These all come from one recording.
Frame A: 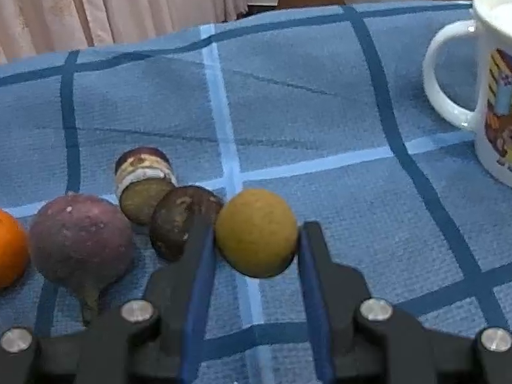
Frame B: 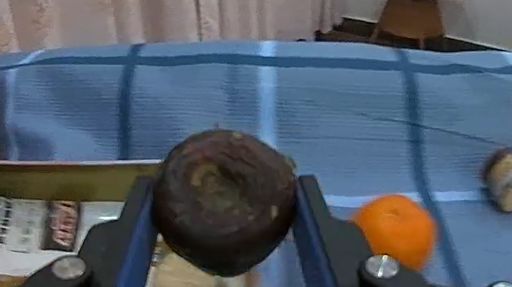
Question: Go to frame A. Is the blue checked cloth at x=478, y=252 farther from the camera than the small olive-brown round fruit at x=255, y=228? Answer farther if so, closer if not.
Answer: farther

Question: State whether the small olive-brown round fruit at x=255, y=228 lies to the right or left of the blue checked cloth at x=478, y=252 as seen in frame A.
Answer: left

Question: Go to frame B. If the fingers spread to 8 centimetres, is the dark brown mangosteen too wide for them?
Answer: No.

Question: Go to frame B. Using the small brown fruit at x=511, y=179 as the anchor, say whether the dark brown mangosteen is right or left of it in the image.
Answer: left

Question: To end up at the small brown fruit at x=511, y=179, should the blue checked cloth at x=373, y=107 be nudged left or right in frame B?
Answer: right

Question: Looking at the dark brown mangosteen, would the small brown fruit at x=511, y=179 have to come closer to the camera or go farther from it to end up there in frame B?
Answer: closer

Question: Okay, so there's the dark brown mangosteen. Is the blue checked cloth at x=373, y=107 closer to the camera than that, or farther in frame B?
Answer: farther

